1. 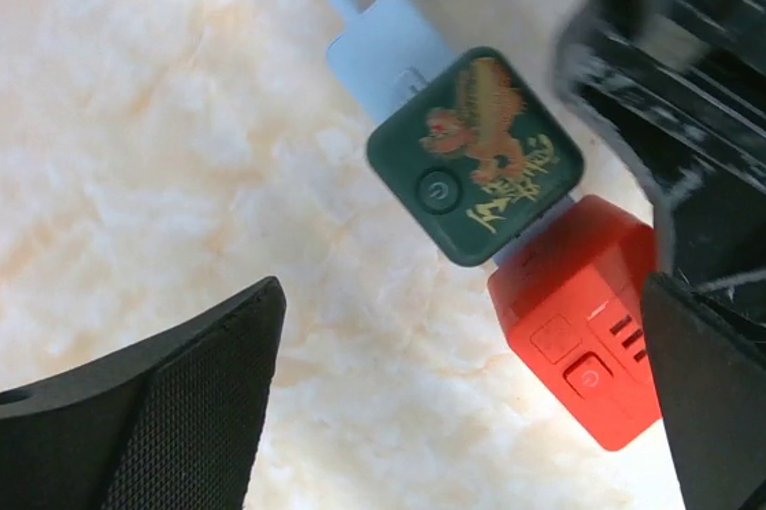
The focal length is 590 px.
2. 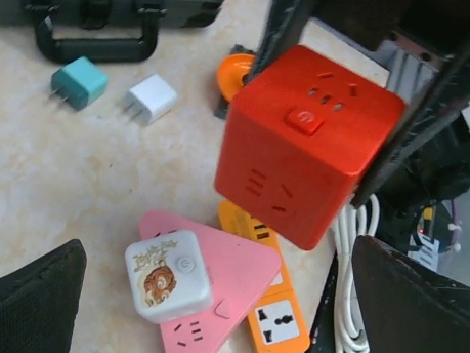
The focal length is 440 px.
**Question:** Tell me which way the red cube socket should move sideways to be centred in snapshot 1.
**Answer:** left

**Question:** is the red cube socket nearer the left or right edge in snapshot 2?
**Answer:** right

